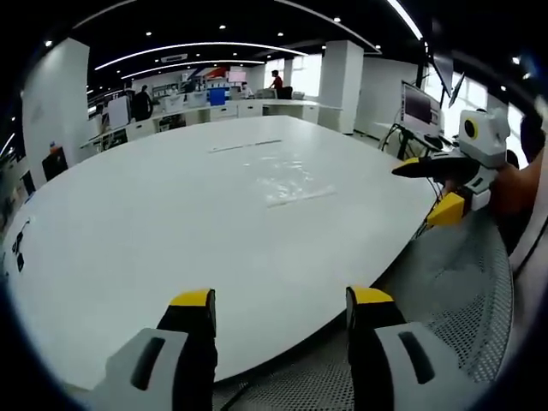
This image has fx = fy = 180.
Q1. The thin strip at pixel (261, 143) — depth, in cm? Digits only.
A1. 65.4

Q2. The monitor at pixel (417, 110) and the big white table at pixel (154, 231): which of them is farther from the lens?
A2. monitor

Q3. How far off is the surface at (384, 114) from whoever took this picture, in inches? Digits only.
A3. 140.0

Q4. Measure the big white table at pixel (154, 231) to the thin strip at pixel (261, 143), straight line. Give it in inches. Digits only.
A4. 19.9

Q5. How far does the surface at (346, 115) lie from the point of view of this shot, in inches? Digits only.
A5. 143.9

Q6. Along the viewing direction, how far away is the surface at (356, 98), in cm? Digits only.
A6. 351.4

